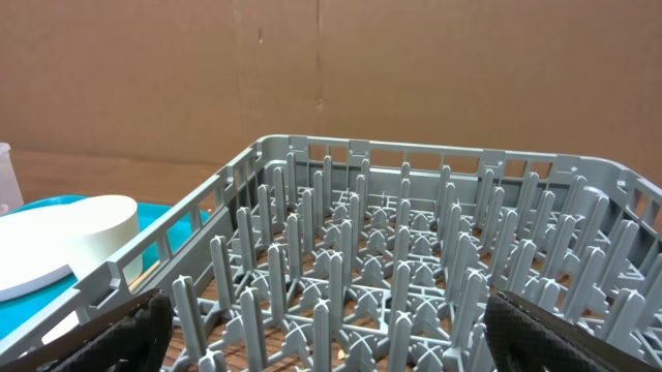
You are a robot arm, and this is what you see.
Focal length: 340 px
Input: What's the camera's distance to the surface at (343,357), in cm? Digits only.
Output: 27.2
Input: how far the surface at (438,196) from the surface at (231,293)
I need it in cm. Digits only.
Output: 31.3
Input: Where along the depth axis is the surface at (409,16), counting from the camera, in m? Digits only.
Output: 0.505
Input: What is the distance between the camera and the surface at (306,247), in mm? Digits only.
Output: 397
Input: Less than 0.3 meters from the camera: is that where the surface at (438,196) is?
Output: No.
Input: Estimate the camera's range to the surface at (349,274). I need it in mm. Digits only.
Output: 333
